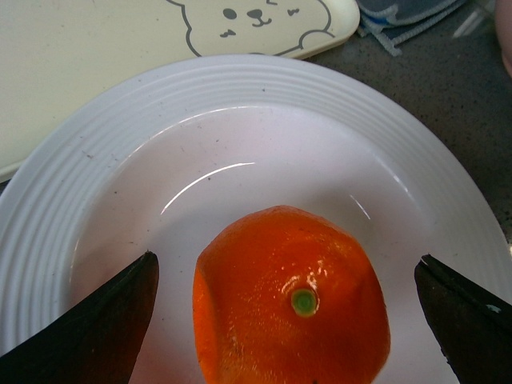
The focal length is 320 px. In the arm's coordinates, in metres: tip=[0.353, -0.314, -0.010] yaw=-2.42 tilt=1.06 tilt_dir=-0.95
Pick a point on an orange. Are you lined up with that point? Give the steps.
Orange: at (289, 306)
Going straight down, the gripper lands at: (283, 263)
Error right in the image: about -0.002 m
Error up in the image: about -0.014 m
Image right, in the arm's axes = (cos(yaw), sin(yaw)) = (cos(-2.42), sin(-2.42)) = (-0.751, -0.661)
Image up, in the arm's axes = (-sin(yaw), cos(yaw)) = (0.661, -0.751)
Move = error right * image right + error up * image up = -0.002 * (-0.751, -0.661) + (-0.014) * (0.661, -0.751) = (-0.008, 0.012) m
Target = tip + move = (0.353, -0.314) + (-0.008, 0.012) = (0.345, -0.302) m
Distance to move = sqrt((-0.008)^2 + 0.012^2) = 0.014 m
Lined up (within 0.02 m)? 0.014 < 0.02, so yes
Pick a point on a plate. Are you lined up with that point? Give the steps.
Plate: at (200, 143)
Going straight down, the gripper lands at: (283, 263)
Error right in the image: about -0.032 m
Error up in the image: about 0.065 m
Image right, in the arm's axes = (cos(yaw), sin(yaw)) = (cos(-2.42), sin(-2.42)) = (-0.751, -0.661)
Image up, in the arm's axes = (-sin(yaw), cos(yaw)) = (0.661, -0.751)
Move = error right * image right + error up * image up = -0.032 * (-0.751, -0.661) + 0.065 * (0.661, -0.751) = (0.067, -0.028) m
Target = tip + move = (0.353, -0.314) + (0.067, -0.028) = (0.420, -0.342) m
Distance to move = sqrt(0.067^2 + (-0.028)^2) = 0.073 m
Lined up (within 0.02 m)? 0.073 >= 0.02, so no
